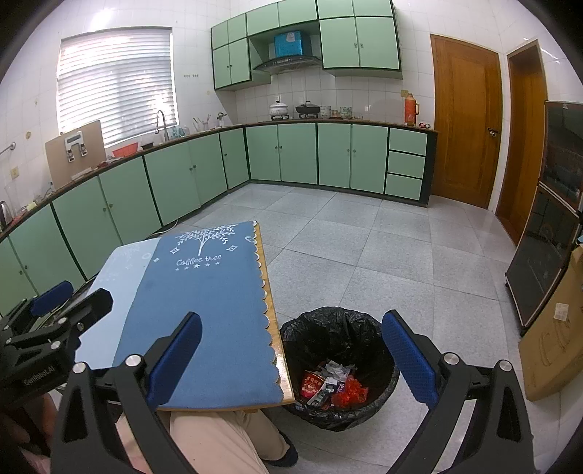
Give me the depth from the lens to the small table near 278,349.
35 centimetres.
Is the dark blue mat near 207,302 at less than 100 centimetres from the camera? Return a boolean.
True
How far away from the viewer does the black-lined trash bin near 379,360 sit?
55 centimetres.
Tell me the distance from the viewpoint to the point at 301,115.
231 centimetres.
